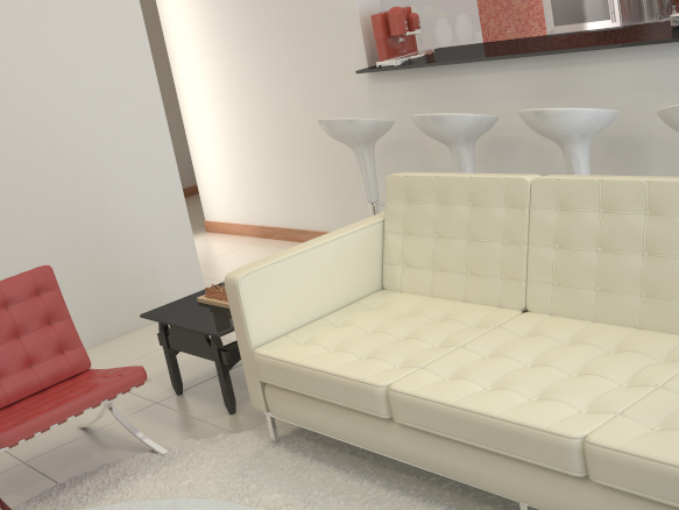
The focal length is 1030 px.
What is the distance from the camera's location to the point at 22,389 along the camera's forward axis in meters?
4.31

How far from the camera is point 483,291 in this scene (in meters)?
4.03

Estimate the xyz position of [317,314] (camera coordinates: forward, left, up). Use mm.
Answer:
(4265, 93, -247)

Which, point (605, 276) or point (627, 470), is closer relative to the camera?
point (627, 470)

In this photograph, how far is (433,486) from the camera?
3.64m

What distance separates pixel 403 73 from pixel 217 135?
2197 mm

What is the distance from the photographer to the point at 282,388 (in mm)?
3996

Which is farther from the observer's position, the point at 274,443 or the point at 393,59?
the point at 393,59

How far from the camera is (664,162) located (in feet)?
16.6

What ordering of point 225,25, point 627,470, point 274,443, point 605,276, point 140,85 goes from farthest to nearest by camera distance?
point 225,25 → point 140,85 → point 274,443 → point 605,276 → point 627,470

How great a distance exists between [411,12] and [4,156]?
2.58 meters

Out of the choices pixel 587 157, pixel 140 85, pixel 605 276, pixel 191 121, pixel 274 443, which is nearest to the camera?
pixel 605 276

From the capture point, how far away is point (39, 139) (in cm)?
565

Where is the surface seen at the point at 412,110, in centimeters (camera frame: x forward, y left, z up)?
(624, -44, 87)

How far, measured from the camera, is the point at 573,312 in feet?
12.2

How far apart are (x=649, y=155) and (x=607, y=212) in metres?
1.65

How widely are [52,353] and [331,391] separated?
1.43m

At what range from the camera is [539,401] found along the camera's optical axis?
314 centimetres

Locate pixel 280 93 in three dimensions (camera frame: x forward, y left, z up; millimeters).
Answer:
(7177, 416, 1127)

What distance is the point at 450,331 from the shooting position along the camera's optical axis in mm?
3838

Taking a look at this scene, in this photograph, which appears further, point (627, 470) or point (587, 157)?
point (587, 157)

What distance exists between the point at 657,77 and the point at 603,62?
0.30 metres

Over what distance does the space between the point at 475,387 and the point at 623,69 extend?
237 centimetres
